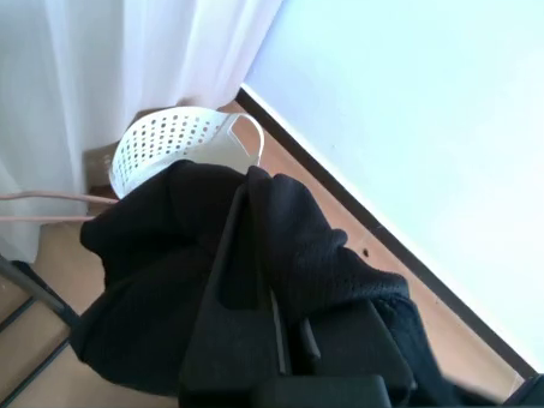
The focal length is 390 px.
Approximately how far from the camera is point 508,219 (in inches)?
50.05

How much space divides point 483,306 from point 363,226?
55.8cm

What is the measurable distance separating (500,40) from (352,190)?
0.759m

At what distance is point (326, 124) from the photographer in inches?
58.40

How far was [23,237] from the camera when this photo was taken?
102.3 cm

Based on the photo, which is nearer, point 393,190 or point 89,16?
point 89,16

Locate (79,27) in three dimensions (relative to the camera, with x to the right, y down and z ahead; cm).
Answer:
(-32.9, -30.3, 65.0)

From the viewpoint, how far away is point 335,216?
1652mm

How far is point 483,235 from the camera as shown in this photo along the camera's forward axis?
1.371 metres

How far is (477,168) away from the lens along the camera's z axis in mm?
1231

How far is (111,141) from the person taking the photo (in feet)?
3.461

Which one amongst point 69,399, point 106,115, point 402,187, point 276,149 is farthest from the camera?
point 276,149

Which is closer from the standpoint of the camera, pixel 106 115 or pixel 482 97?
pixel 106 115

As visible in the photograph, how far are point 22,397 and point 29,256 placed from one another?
1.308 feet

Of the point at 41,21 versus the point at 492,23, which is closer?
the point at 41,21

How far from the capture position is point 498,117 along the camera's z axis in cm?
109.3

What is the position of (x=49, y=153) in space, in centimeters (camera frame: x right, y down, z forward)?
(-49.2, -11.3, 83.5)

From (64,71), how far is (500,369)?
70.16 inches

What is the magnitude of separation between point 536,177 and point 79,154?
1.216 meters

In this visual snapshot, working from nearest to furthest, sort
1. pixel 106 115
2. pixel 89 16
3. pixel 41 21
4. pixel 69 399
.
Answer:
1. pixel 41 21
2. pixel 89 16
3. pixel 106 115
4. pixel 69 399

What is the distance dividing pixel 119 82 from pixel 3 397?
0.929 metres

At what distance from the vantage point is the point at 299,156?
167.4cm

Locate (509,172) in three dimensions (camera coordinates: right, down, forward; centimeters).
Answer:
(67.3, -9.0, 117.1)
